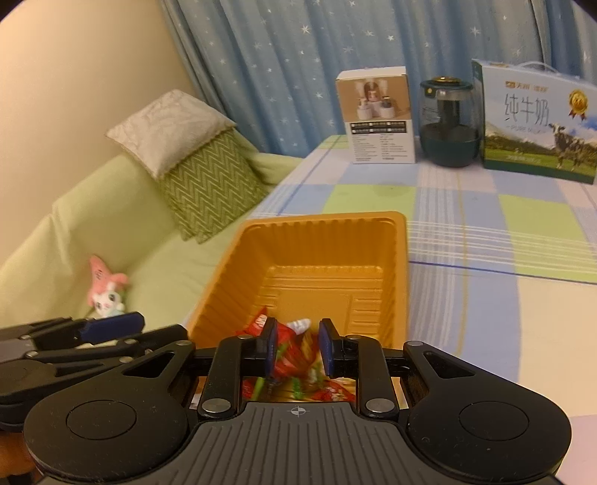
<question>What depth does the camera see the spot at pixel x=106, y=228 at?
A. 3.152 m B. 5.668 m C. 1.753 m D. 0.975 m</question>
<answer>D</answer>
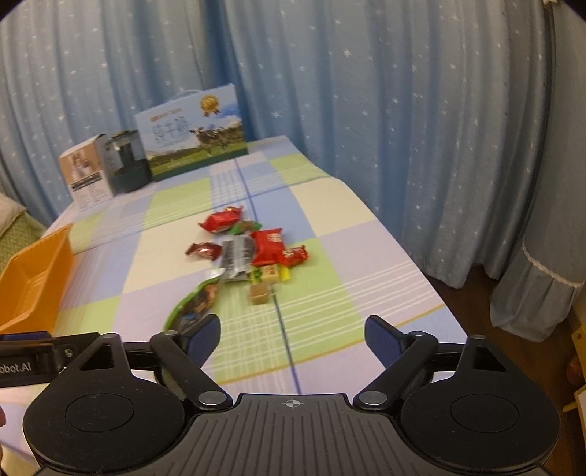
<question>What depth does the camera see the spot at pixel x=495, y=102 at?
A. 1.194 m B. 0.629 m C. 0.331 m</question>
<answer>B</answer>
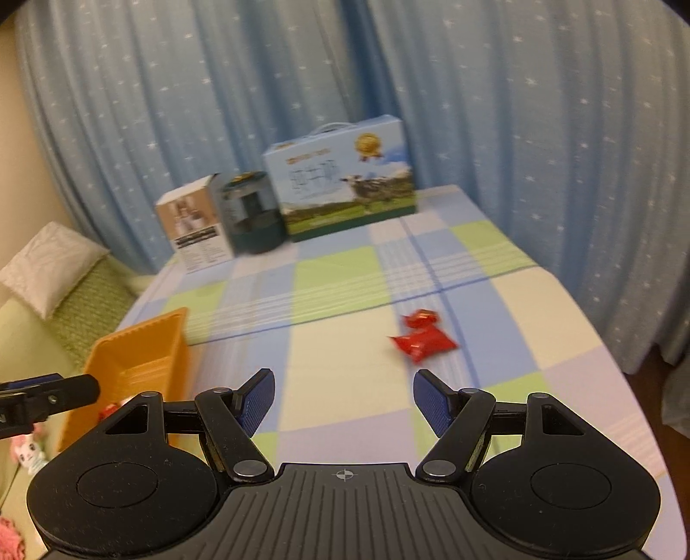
<question>What depth does the camera see the spot at pixel x=557, y=351 at?
A. 0.563 m B. 0.309 m</question>
<answer>B</answer>
